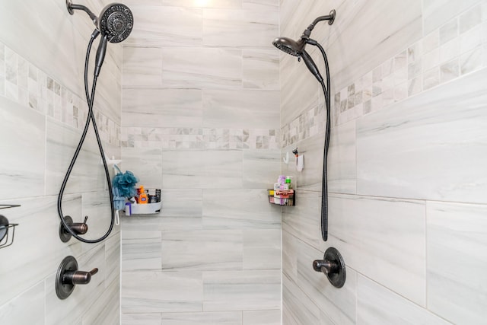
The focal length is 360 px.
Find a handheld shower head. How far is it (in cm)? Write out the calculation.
Position in the image: (116, 22)
Opposite edges: (113, 42), (118, 3)
Size in pixels = sqrt((118 - 113)^2 + (42 - 3)^2) = 39 px
Physical size ≈ 13.6 cm
Depth = focal length * physical size / size in pixels = 360 * 13.6 / 39 = 125.5 cm
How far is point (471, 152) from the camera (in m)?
0.732
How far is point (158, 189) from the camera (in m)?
1.865
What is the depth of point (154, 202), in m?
1.803
